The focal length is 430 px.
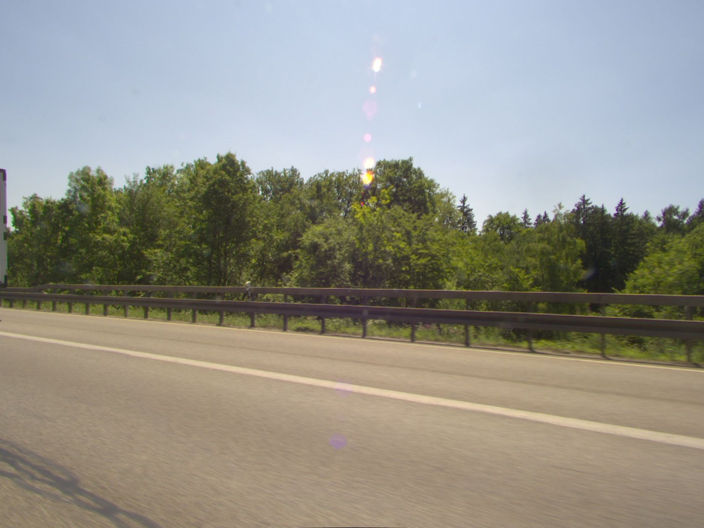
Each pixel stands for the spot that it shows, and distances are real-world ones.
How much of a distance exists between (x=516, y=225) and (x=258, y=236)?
38888 mm

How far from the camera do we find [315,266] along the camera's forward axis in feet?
64.4

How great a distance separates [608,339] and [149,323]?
12.7 metres

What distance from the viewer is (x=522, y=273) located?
33.4 m

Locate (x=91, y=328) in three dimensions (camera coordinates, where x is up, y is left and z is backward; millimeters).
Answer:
(-1760, 7338, -12126)

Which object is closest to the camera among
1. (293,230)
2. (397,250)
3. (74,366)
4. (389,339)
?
(74,366)

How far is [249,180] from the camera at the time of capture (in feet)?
78.4

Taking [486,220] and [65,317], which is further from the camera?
[486,220]

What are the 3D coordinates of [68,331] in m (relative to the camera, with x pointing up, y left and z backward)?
(-1.75, 7.60, -11.56)

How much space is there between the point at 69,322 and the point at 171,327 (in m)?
3.86

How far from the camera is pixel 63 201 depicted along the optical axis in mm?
34667

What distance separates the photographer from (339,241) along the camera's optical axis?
19.1 meters

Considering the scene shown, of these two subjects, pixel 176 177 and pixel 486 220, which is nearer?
pixel 176 177

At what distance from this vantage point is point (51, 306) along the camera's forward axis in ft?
69.1

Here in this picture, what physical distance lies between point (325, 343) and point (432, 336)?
3.00 m

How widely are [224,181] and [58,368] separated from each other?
56.3 feet

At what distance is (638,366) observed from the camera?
7207 millimetres

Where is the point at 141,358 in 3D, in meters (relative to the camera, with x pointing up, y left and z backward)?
(-1.66, 3.82, -7.81)

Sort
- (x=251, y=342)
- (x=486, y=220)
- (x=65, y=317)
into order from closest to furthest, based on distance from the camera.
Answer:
(x=251, y=342) < (x=65, y=317) < (x=486, y=220)

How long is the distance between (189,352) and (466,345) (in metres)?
5.87

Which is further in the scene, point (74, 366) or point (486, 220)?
point (486, 220)

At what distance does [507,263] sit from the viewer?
3375cm

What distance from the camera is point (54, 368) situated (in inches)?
275
